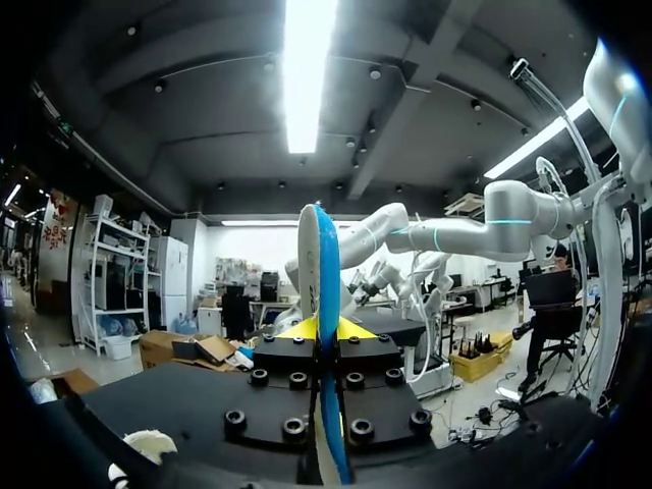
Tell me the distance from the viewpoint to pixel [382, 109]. 7.9 ft
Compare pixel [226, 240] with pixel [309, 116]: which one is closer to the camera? pixel [309, 116]
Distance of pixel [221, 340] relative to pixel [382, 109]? 10.2 ft
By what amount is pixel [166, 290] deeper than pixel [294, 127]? 3.8 ft
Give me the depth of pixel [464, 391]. 4.0 ft
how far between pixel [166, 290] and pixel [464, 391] 14.6 ft
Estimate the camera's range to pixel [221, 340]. 4.5 ft
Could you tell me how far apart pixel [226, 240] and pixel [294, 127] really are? 12.6 ft
